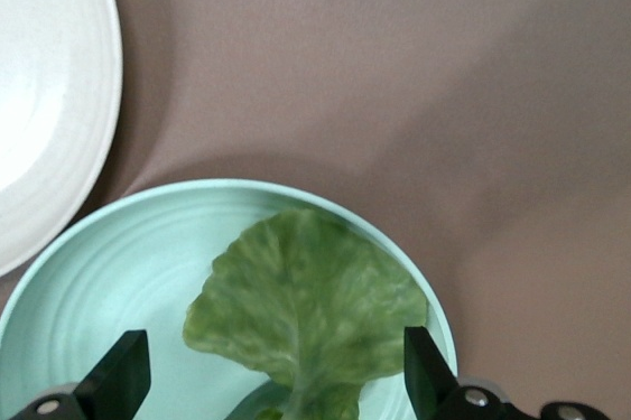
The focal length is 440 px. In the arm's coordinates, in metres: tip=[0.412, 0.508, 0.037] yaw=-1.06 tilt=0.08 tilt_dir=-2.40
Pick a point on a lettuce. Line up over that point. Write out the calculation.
Lettuce: pixel (305, 302)
Spot straight below the gripper: (278, 327)
Gap right in the image ≈ 0.011 m
Gap up in the image ≈ 0.010 m
Image right, in the arm's axes = (cos(yaw), sin(yaw)) = (cos(-1.06), sin(-1.06)) = (0.489, -0.872)
Image up, in the arm's axes = (-sin(yaw), cos(yaw)) = (0.872, 0.489)
Move = gap right × image right + gap up × image up = 0.011 × (0.489, -0.872) + 0.010 × (0.872, 0.489) = (0.014, -0.005) m
Goal = tip + move = (0.412, 0.508) + (0.014, -0.005) = (0.426, 0.503) m
Length of the move = √(0.014² + (-0.005)²) = 0.015 m
Already lined up (within 0.02 m)? 0.015 < 0.02, so yes
